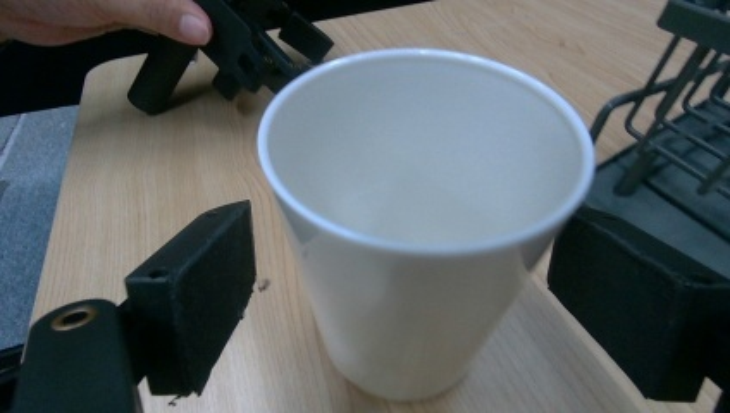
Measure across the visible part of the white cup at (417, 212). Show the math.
Real size ≈ 7.4 cm
Edges: (266, 111), (522, 283)
Apparent size = sqrt((522 - 266)^2 + (283 - 111)^2) = 308 px
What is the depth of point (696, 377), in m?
0.064
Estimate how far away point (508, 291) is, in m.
0.088
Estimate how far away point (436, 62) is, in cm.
11.1
